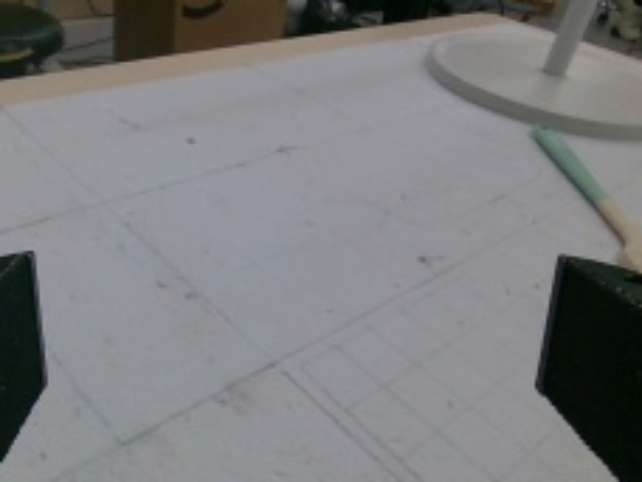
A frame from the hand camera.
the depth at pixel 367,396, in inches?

8.6 inches

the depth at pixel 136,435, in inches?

7.3 inches

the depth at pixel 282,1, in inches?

81.8 inches

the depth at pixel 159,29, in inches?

69.7 inches

